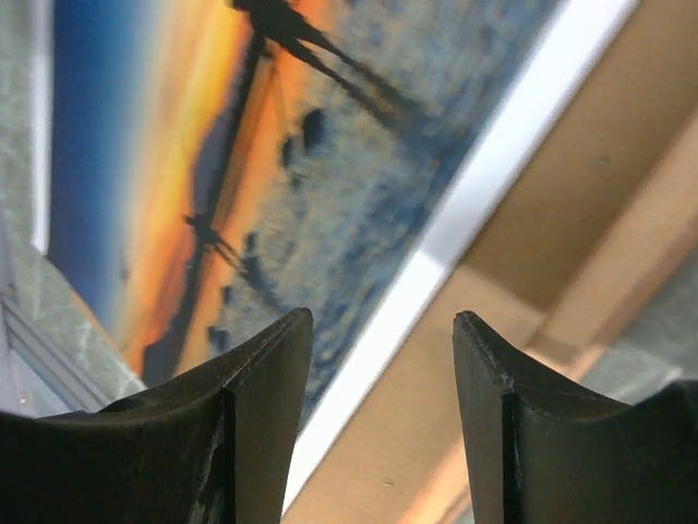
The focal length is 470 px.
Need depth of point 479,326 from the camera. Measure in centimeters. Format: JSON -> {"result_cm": 11.9}
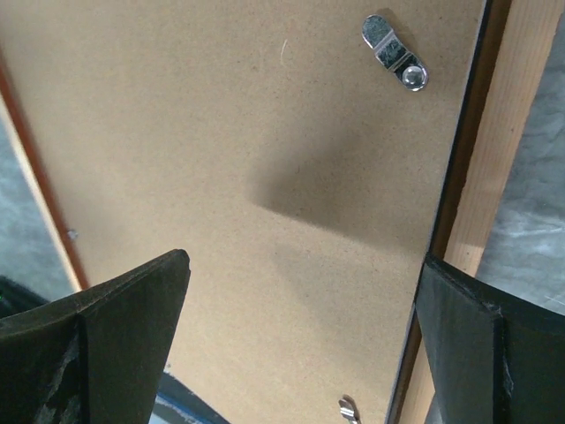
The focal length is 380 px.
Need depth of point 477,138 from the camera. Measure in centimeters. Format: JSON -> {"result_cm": 13.5}
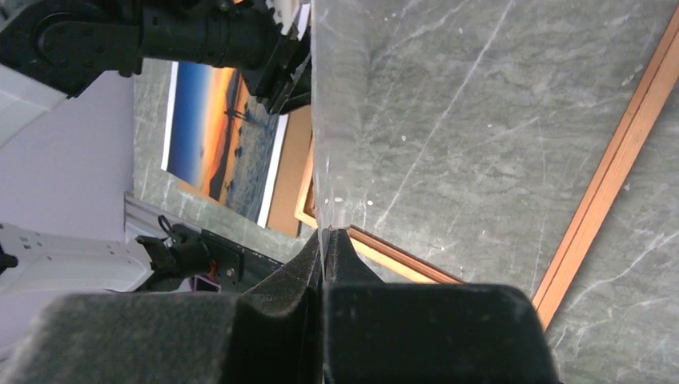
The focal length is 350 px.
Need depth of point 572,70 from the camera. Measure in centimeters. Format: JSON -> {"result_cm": 32.5}
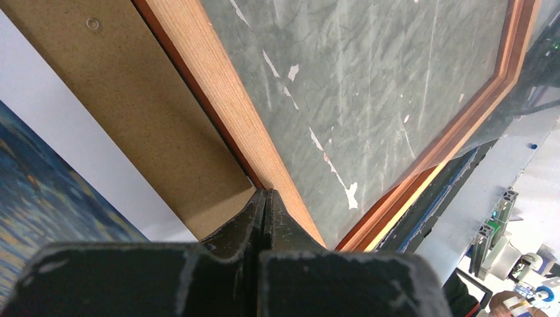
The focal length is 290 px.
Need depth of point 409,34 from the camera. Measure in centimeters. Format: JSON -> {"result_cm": 20.1}
